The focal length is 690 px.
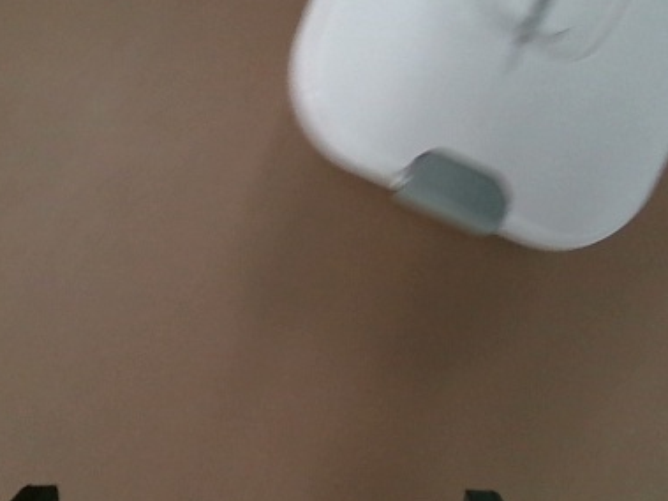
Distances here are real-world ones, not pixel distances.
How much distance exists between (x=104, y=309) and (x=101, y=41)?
7.99 inches

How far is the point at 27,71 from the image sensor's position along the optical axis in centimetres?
48.7

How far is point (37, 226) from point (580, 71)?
39.4cm

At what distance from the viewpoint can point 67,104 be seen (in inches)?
19.52

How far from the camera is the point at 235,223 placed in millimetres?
534

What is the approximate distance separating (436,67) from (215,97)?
0.617 feet

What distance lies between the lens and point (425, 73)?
39.8 centimetres

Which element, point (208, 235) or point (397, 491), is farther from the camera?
point (397, 491)

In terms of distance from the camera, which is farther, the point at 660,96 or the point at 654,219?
the point at 654,219

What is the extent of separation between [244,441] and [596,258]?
340 millimetres

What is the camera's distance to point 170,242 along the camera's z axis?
0.528 meters

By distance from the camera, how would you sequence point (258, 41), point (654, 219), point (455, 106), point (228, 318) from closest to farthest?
point (455, 106) → point (258, 41) → point (228, 318) → point (654, 219)

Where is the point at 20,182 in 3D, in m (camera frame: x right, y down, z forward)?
(-0.235, -0.051, 0.501)

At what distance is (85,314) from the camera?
20.73 inches

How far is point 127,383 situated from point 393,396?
221 millimetres

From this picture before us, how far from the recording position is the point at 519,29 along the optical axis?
0.400 meters

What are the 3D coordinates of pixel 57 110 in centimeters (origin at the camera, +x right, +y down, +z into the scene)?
(-20.5, -10.3, 49.5)

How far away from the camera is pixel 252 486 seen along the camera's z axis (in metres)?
0.578

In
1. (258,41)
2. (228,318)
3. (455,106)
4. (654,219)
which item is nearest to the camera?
(455,106)

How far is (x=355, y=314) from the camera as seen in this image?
565mm

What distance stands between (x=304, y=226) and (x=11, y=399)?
0.883 ft

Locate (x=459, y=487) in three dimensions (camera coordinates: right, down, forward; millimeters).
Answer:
(112, 212, 615)

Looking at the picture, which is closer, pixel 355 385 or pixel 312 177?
pixel 312 177
